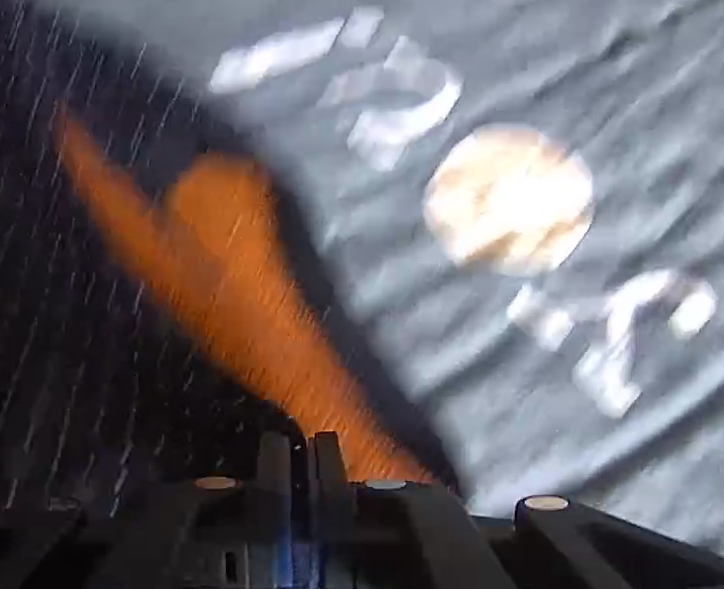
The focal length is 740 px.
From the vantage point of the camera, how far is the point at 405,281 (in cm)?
23.5

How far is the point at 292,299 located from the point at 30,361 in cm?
8.0

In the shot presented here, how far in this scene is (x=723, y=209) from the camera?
0.271 metres

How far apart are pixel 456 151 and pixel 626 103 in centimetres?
8.7

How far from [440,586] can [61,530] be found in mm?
45

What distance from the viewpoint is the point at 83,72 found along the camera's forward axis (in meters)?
0.231

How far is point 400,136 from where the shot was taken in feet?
0.865

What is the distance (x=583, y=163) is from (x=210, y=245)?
145 millimetres

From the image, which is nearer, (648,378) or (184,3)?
(648,378)

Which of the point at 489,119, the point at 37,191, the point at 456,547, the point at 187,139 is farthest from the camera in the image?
the point at 489,119

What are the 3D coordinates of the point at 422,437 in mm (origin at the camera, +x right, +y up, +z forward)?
(17, -40, 204)

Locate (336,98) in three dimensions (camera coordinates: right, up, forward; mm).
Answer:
(-9, 73, 269)

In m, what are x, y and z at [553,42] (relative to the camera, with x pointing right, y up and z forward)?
(0.086, 0.110, 0.305)

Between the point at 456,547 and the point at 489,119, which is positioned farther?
the point at 489,119

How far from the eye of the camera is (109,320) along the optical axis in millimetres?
181

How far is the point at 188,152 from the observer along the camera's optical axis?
23.4 cm

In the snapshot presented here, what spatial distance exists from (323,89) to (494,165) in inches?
2.75

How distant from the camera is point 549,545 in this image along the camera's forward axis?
8.3 centimetres

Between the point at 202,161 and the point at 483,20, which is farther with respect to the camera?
the point at 483,20

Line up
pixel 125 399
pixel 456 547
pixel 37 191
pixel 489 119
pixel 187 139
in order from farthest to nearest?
1. pixel 489 119
2. pixel 187 139
3. pixel 37 191
4. pixel 125 399
5. pixel 456 547

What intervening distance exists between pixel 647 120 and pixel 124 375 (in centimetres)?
23.2

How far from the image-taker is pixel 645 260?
0.832 ft

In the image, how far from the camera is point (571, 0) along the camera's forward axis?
1.060 feet
